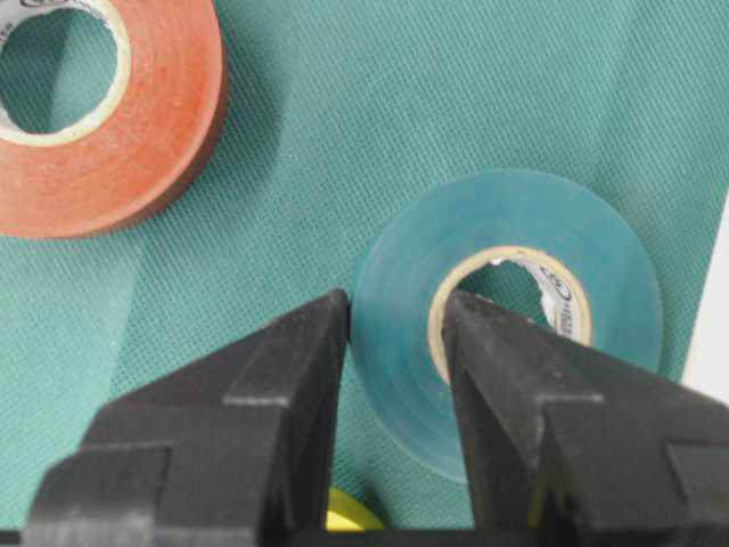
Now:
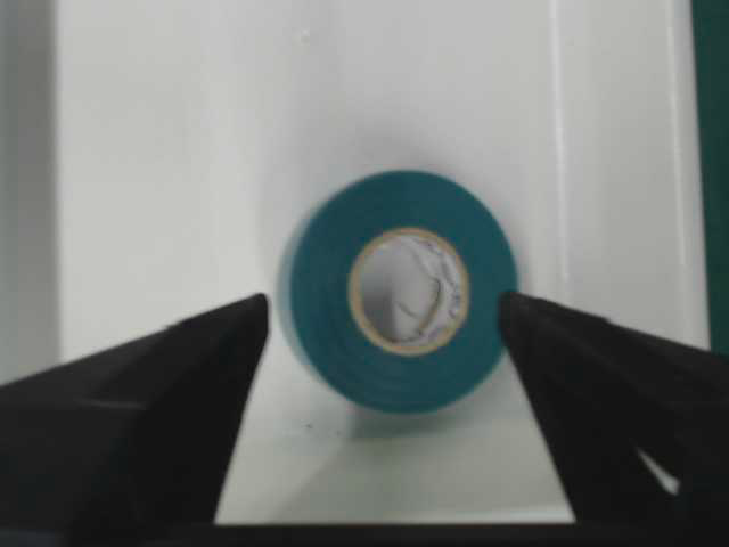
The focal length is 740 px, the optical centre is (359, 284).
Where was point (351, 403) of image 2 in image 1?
out of view
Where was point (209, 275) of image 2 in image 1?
out of view
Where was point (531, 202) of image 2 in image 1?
out of view
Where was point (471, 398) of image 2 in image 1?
out of view
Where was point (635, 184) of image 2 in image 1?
out of view
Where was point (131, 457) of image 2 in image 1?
on the gripper
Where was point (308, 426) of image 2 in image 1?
out of view
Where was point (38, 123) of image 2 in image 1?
out of view
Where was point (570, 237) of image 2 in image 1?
out of view
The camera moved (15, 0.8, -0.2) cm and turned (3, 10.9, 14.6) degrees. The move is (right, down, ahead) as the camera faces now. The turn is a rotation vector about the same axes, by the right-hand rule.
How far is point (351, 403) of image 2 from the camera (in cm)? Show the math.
In image 1: out of view, so can't triangulate
Depth ~ 23.1 cm
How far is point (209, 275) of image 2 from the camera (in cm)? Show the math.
In image 1: out of view, so can't triangulate
Depth ~ 22.1 cm
